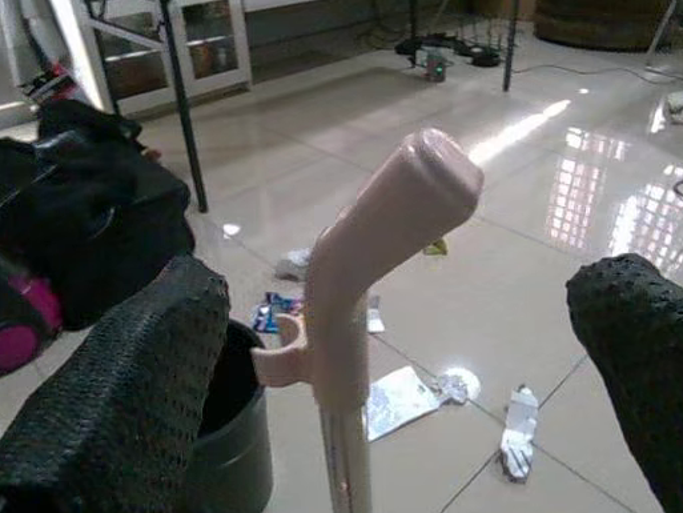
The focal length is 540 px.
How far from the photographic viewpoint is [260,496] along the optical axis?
80.5cm

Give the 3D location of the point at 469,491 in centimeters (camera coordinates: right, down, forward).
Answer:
(19.3, 35.3, 82.0)

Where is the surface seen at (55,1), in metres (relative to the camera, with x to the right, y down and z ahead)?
(-1.006, -0.896, 1.906)

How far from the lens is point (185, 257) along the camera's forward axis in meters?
0.106

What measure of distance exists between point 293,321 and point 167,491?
10.9 centimetres

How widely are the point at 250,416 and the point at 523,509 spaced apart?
427 millimetres

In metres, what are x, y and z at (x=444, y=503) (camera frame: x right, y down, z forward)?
(0.153, 0.365, 0.808)

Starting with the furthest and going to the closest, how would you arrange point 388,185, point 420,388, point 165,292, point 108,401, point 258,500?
point 420,388 > point 258,500 > point 388,185 > point 165,292 > point 108,401

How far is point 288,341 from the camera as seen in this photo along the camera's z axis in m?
0.183

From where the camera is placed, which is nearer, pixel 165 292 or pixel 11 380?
pixel 165 292

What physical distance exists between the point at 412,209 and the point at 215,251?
128.3 cm

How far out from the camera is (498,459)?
85.8cm

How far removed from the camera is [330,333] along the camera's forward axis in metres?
0.158

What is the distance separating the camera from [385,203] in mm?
122

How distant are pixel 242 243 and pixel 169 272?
51.27 inches

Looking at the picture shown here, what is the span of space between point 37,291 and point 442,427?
799 mm

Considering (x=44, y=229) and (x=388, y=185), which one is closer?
(x=388, y=185)

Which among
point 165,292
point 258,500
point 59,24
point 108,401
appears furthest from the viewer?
point 59,24

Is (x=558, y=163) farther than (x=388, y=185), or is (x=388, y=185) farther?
(x=558, y=163)

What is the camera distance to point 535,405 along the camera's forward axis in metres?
0.926

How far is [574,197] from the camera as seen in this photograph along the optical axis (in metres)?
1.473

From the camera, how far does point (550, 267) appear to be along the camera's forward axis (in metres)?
1.235

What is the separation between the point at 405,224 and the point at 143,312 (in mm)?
64
